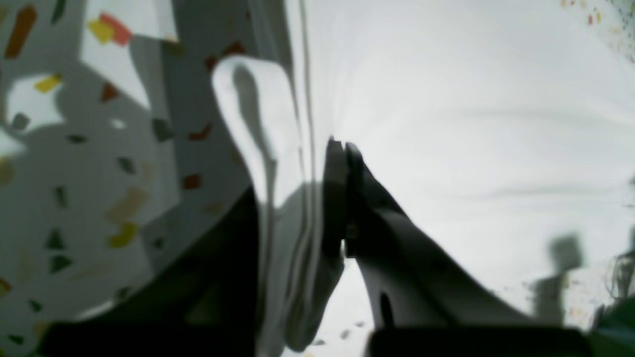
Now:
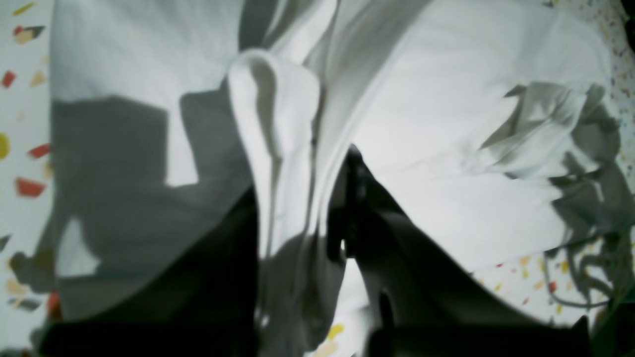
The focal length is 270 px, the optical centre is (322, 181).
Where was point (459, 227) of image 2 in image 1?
[603, 214]
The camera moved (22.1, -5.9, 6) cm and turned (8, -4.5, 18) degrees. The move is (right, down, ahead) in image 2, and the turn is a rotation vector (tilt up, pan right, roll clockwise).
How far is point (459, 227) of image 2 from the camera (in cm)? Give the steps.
Same point in image 1: (603, 214)
Lens distortion: small
Without the rotation = (603, 214) rotated by (-8, 4.5, -18) degrees = (654, 155)
Disparity in x = 654 - 459 = 195 px
Pixels from centre = 654 - 322 = 332 px
Depth = (focal length * move right - pixels from centre * move ahead) / disparity = (270 * 22.1 - 332 * 6) / 195 = (5967 - 1992) / 195 = 3975 / 195 = 20.4 cm
